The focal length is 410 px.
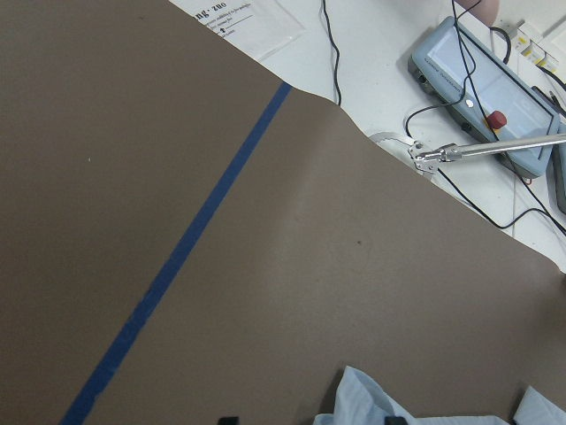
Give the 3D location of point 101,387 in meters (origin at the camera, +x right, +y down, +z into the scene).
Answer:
(-0.097, 0.092, 0.220)

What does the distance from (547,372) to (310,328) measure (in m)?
0.246

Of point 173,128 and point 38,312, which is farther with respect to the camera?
point 173,128

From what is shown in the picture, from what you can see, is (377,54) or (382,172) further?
(377,54)

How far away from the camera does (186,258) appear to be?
272 millimetres

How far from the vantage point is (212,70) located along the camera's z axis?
1.175ft

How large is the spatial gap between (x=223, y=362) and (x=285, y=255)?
0.089 meters

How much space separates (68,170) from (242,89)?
164 mm

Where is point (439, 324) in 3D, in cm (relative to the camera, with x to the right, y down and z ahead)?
(13.0, 9.1, 34.2)

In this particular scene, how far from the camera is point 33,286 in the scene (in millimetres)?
226

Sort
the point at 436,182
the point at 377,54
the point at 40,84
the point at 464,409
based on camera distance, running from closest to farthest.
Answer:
the point at 40,84, the point at 464,409, the point at 436,182, the point at 377,54

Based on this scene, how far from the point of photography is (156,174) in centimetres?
29.0

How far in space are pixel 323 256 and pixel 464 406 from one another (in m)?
0.159

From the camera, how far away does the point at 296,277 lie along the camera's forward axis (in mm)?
302

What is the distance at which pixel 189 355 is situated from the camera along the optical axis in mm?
246

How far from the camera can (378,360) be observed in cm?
30.2

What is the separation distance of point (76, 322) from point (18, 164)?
106 millimetres

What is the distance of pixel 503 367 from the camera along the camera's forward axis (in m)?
0.351

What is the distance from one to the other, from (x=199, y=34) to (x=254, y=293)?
240 mm

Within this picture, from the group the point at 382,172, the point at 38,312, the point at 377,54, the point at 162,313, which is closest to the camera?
the point at 38,312

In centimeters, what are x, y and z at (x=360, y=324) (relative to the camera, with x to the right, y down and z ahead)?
(5.8, 8.2, 30.8)

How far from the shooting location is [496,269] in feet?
1.328
